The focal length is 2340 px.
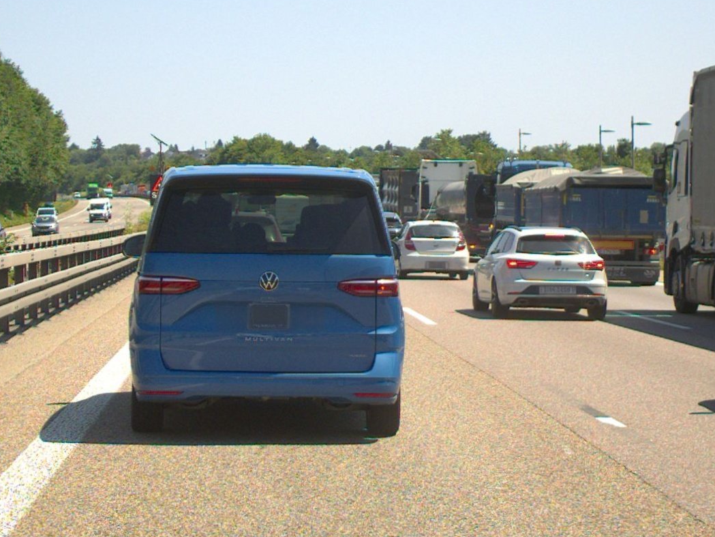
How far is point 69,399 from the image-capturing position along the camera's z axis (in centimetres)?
1888

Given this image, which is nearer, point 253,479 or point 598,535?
point 598,535

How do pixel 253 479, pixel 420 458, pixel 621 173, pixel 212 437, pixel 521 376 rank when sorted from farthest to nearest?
pixel 621 173, pixel 521 376, pixel 212 437, pixel 420 458, pixel 253 479

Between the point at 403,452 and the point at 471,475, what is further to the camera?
the point at 403,452

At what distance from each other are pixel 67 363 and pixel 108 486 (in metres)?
10.6

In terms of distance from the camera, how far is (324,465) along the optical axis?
14.5 m

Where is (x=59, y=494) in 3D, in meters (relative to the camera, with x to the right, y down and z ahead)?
(-1.62, 1.22, 12.68)

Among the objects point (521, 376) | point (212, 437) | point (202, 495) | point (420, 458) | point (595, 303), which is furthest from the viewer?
point (595, 303)

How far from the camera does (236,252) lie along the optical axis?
1527cm

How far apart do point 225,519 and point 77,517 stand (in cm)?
75

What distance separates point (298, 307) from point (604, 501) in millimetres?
3149

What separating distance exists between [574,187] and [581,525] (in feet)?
147

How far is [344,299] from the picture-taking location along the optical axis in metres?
15.2

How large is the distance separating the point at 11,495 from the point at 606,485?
3425 millimetres

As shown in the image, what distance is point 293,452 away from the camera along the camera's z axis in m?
15.1

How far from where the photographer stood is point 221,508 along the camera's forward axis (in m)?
12.2

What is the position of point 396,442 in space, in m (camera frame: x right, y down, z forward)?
(0.26, 1.18, 15.98)

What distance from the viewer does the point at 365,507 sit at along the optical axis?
12.4m

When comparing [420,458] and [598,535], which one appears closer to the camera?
[598,535]

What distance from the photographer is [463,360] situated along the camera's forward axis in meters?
25.0

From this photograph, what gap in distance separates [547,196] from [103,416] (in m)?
47.0

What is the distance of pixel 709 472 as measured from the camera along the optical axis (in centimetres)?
1438

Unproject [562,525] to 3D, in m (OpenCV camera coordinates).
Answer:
(1.03, 1.28, 11.83)
